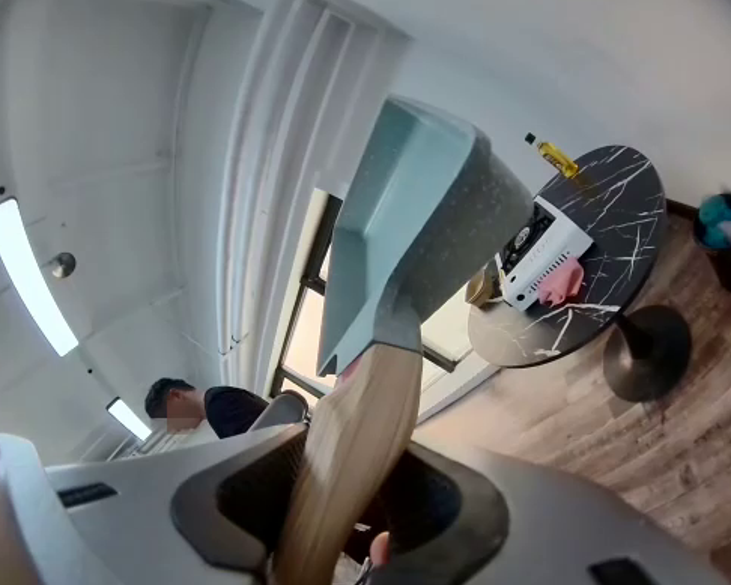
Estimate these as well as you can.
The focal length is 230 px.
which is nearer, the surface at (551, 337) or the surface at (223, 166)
The surface at (551, 337).
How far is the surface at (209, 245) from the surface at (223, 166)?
Around 0.78 m.
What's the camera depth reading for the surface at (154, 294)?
Around 2.07 m.
